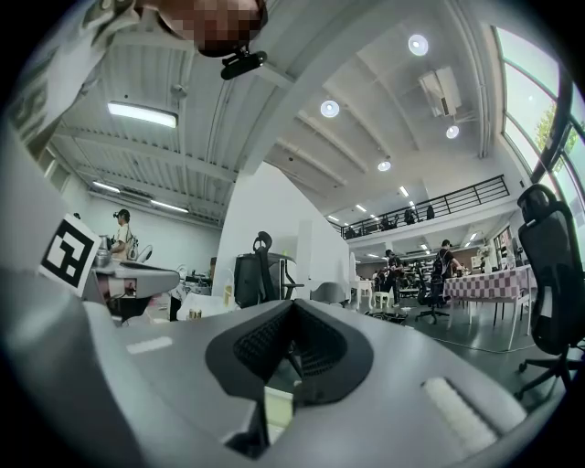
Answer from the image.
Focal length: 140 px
Q1. is the point at (402, 165) behind the point at (326, 207) depth-wise
A1. No.

Q2. Would you say the point at (214, 201) lies more than 2 metres from where the camera is?
A2. Yes.

Q3. how much further is the point at (372, 306) than the point at (263, 125) from the cam
In meters, please. Leave out the unit.
A3. 1.79

Q4. Is the gap between the camera and the point at (298, 259) smaller than 1.3 metres?
A4. No.

